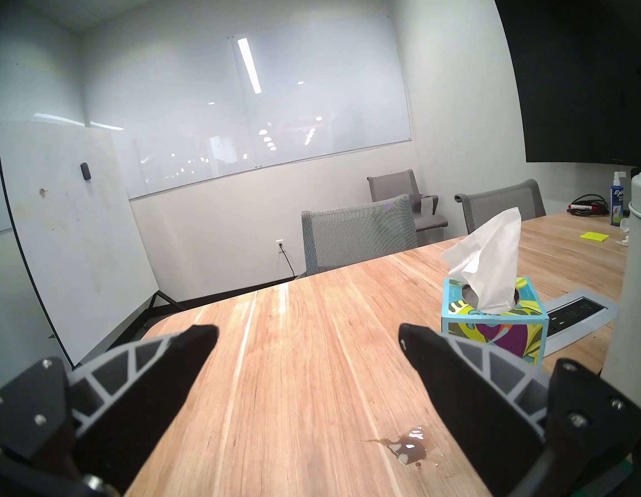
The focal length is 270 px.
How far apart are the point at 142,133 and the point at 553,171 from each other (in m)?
2.97

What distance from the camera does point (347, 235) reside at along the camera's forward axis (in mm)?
1106

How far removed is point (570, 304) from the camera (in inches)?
17.53

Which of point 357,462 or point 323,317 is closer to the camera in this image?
point 357,462

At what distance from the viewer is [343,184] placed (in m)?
2.52

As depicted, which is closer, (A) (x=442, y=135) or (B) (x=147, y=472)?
(B) (x=147, y=472)

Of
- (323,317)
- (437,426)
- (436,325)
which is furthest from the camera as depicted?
(323,317)

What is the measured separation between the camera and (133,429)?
0.06 m

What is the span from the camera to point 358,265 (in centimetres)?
88.7

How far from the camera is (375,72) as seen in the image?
2.34 m

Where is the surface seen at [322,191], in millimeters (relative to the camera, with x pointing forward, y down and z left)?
(2506, -529, -27)

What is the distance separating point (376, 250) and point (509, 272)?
2.638 feet

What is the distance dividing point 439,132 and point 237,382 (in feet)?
7.46

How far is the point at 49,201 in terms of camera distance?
1.31 meters

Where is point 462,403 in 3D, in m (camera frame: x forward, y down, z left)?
(0.070, 0.043, -0.040)

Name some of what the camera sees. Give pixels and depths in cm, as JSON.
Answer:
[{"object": "white tissue", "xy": [487, 260], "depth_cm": 28.2}]

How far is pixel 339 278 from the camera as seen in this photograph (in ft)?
2.66

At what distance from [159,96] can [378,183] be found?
2.10 metres
